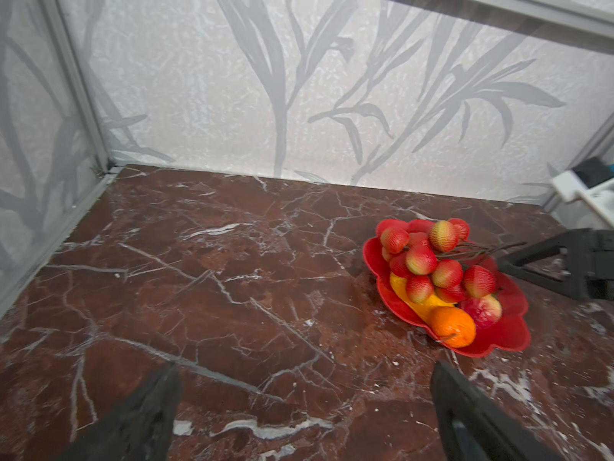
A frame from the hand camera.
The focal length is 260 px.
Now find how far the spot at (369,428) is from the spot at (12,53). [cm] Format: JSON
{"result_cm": 68}
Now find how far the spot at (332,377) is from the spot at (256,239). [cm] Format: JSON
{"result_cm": 25}
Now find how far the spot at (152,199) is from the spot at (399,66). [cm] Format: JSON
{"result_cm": 56}
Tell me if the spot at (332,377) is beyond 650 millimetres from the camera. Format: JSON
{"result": false}
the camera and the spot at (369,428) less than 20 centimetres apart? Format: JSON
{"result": false}
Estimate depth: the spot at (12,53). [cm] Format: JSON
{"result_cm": 38}
